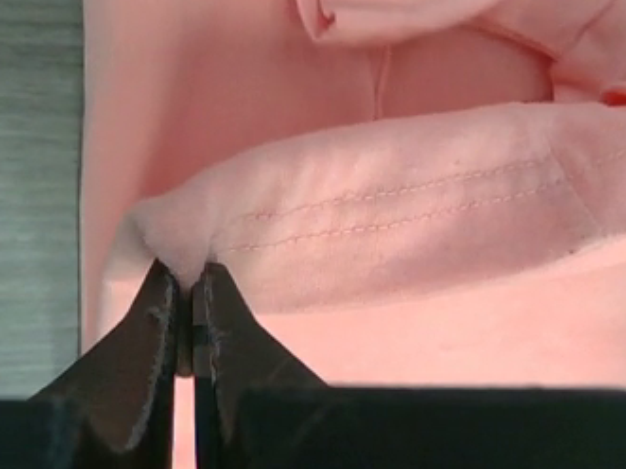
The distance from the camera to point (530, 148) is 18.3 centimeters.
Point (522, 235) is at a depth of 18.1 centimeters.
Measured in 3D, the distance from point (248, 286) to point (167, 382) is 7.3 centimeters.
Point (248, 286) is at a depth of 15.8 centimeters.
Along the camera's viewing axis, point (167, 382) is 8.5 centimeters out.
